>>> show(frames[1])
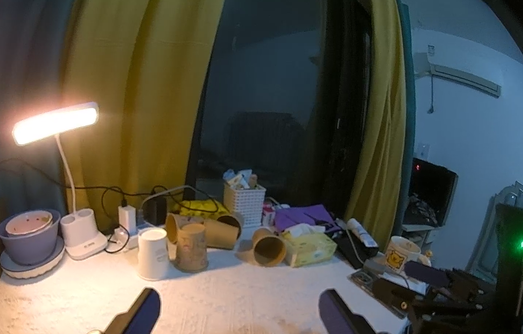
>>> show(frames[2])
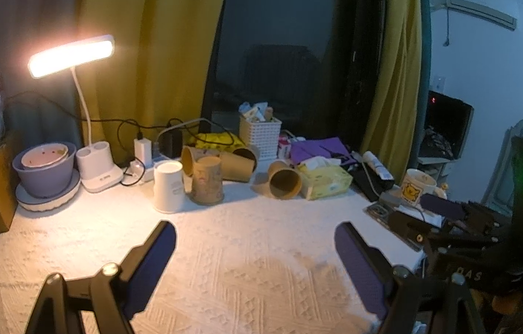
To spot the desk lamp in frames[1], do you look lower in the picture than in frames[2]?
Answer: yes
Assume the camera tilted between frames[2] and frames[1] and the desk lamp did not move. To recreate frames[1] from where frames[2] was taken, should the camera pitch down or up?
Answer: up
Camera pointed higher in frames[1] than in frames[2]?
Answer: yes
